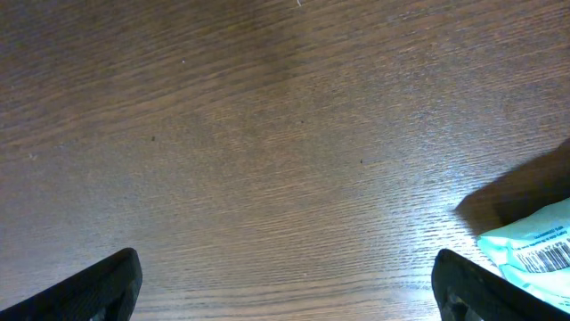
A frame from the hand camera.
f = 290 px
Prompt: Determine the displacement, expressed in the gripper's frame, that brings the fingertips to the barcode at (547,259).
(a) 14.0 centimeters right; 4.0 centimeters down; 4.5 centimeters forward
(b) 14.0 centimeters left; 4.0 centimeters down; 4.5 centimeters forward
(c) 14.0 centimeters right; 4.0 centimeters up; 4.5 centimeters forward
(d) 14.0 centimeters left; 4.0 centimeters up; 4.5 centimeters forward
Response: a

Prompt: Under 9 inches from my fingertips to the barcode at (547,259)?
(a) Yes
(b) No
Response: a

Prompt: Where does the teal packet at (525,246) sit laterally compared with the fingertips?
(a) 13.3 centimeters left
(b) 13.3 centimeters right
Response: b

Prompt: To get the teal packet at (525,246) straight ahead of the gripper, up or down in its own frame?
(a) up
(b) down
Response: b

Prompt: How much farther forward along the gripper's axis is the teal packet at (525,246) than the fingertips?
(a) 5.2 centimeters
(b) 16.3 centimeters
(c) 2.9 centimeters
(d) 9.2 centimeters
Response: a

